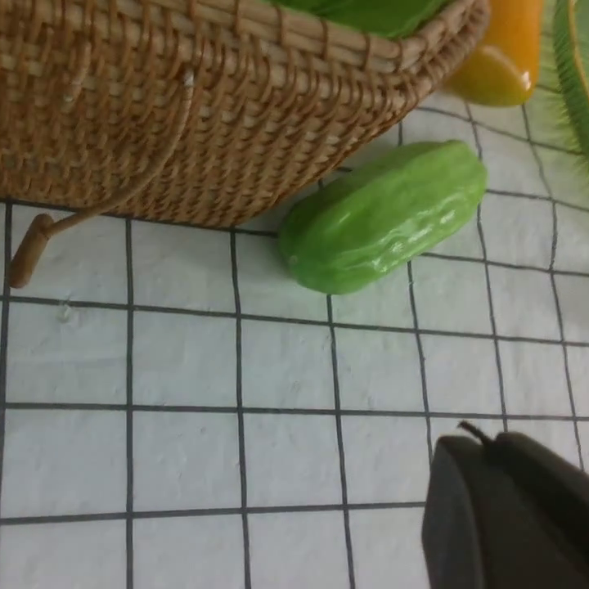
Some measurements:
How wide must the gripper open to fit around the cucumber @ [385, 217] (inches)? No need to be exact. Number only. 2
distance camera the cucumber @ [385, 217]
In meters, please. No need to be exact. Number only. 0.32
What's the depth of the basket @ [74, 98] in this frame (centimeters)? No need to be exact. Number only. 21
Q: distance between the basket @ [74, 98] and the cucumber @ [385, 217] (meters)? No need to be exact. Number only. 0.16
